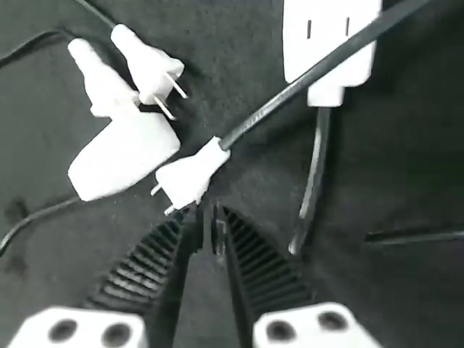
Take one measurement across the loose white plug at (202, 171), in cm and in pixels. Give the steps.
True size ≈ 3.5 cm
Endpoints: (165, 193), (230, 155)
Apparent size = √((230 − 165)² + (193 − 155)²) = 75 px
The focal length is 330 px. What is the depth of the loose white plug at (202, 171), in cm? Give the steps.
Depth = focal length × true size / apparent size = 330 × 3.5 / 75 = 15.4 cm
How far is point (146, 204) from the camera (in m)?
0.179
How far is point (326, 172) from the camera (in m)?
0.136
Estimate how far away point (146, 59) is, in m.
0.146
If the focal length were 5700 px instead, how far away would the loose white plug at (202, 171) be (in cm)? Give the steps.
Depth = focal length × true size / apparent size = 5700 × 3.5 / 75 = 266.0 cm
